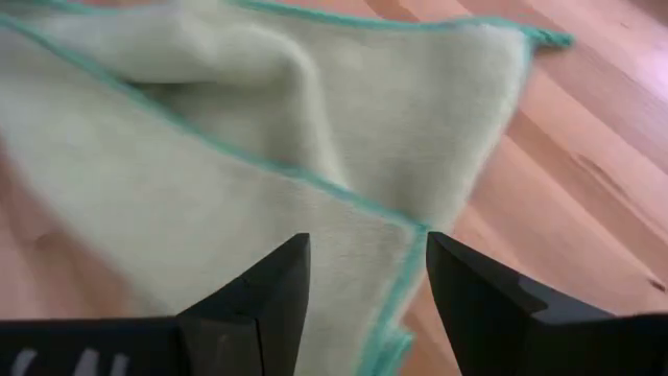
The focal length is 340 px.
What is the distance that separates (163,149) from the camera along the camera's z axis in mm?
219

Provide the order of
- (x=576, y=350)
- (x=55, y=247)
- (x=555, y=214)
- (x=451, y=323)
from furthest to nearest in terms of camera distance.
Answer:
1. (x=55, y=247)
2. (x=555, y=214)
3. (x=451, y=323)
4. (x=576, y=350)

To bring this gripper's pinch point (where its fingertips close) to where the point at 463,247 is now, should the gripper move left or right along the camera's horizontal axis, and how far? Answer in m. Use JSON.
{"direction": "right", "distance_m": 0.023}

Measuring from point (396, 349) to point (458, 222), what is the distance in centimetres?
7.3

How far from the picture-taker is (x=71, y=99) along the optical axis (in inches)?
9.48

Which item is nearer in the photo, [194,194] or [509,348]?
[509,348]

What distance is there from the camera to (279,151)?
210 mm

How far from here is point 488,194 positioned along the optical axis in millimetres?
188

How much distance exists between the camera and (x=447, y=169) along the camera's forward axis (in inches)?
7.67

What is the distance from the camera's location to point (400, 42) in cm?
22.6

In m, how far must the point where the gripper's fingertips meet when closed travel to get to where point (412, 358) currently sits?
0.090

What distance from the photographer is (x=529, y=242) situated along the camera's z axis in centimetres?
17.8

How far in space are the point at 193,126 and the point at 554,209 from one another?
0.223m

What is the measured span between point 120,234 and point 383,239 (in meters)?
0.158

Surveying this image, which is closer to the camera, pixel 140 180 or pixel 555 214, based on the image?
pixel 555 214

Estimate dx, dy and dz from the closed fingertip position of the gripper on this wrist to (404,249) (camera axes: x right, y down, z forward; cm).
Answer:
(2.5, 1.3, 7.4)

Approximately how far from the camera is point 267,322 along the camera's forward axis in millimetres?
62

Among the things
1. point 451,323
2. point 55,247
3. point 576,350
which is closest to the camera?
point 576,350

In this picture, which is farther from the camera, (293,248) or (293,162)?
(293,162)

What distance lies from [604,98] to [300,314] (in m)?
0.218

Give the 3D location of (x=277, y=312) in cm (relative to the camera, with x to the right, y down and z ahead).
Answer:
(-1.2, 2.5, 6.8)

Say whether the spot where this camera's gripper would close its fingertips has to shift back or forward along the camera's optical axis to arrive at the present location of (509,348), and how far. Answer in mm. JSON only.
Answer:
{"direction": "back", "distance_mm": 46}

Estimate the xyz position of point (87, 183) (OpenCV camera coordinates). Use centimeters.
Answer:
(-16.3, -0.4, 21.7)

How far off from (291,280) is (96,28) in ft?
0.897

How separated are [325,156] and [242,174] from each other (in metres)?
0.052

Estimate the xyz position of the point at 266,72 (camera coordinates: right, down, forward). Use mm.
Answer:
(-49, -80, 230)

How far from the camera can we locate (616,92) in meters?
0.199
